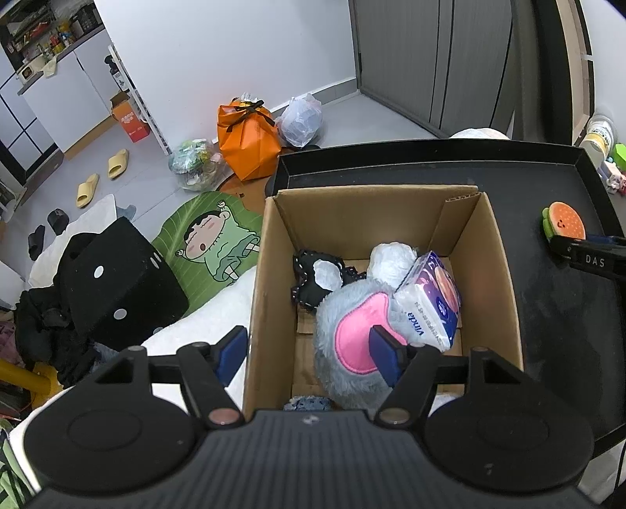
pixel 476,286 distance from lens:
19 centimeters.
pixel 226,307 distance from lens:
27 centimeters.
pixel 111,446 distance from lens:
4 centimeters.
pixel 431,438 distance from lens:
5 centimeters.
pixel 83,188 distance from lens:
116 centimeters.
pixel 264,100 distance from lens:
106 centimeters.
